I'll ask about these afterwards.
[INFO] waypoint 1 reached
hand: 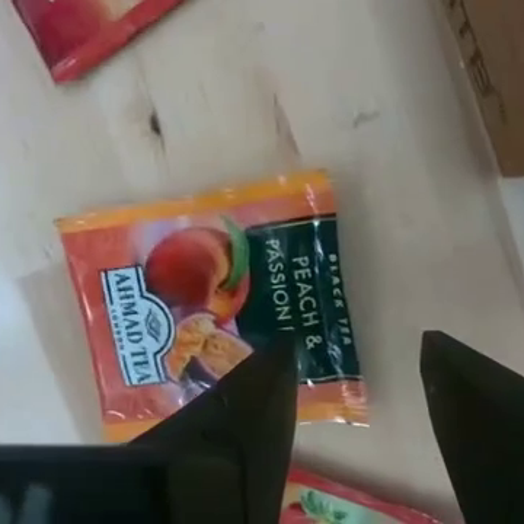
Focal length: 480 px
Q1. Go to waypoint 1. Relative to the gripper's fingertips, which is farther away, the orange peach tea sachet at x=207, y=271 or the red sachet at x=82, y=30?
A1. The red sachet.

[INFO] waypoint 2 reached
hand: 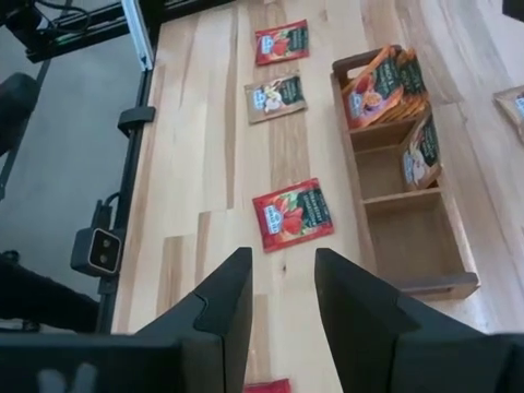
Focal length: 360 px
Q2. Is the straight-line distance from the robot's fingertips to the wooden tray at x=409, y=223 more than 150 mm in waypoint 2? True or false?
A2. True.

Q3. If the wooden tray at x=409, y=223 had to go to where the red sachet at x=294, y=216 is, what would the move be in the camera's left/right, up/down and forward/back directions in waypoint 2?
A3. Left by 104 mm, up by 4 mm and forward by 43 mm.

